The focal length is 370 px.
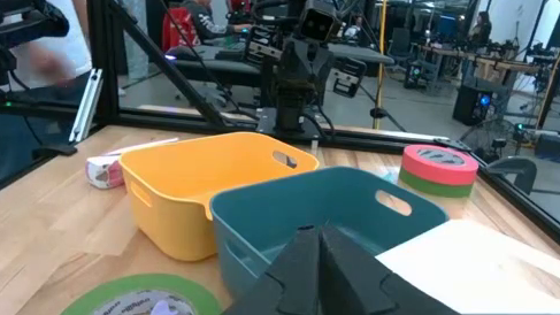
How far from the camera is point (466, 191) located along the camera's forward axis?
57.6 cm

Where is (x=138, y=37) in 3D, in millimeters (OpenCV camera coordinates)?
(-257, -217, 685)

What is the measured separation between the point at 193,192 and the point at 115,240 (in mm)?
122

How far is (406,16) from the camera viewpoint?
188.07 inches

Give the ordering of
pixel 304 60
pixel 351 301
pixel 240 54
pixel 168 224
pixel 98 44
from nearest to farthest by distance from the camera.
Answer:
pixel 351 301, pixel 168 224, pixel 304 60, pixel 98 44, pixel 240 54

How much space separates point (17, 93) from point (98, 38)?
0.241m

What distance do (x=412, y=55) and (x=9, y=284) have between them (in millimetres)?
5189

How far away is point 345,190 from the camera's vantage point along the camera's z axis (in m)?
0.437

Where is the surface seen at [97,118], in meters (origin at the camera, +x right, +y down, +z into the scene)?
(-0.358, -0.075, 0.731)

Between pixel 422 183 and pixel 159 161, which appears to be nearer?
pixel 159 161

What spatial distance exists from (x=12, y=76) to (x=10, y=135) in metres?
0.131

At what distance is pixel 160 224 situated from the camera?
14.41 inches

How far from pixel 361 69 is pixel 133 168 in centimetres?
37.0

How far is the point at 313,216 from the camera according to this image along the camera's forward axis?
0.429 metres

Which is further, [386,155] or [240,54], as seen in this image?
[240,54]

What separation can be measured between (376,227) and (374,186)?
4.6 centimetres

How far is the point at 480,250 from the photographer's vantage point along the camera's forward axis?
29.9 cm

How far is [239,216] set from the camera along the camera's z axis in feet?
1.182

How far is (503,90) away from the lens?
395.8cm

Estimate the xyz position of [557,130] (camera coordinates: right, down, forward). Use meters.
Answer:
(2.833, -0.275, 3.738)

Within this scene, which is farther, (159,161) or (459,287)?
(159,161)

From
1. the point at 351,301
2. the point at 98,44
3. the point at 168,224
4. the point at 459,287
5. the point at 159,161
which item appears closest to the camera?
the point at 351,301

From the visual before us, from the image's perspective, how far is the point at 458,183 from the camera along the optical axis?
56.8cm
